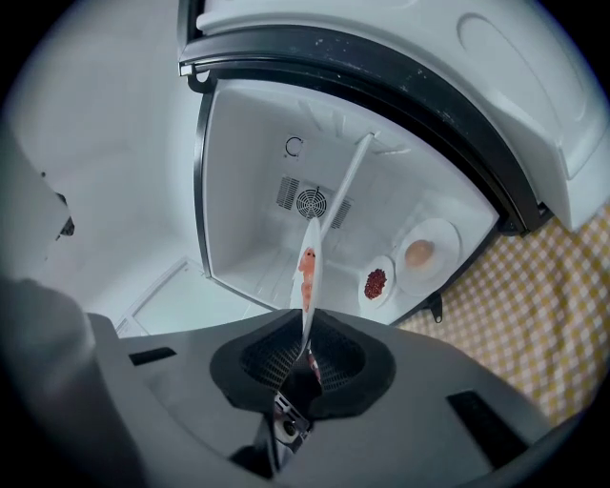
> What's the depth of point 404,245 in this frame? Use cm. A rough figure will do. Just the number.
30
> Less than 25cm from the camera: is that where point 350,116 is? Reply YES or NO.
YES
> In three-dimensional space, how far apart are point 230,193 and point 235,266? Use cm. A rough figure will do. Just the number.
19
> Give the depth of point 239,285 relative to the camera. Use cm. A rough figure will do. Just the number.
32
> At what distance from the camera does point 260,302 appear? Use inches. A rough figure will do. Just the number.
12
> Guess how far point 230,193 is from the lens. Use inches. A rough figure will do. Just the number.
10
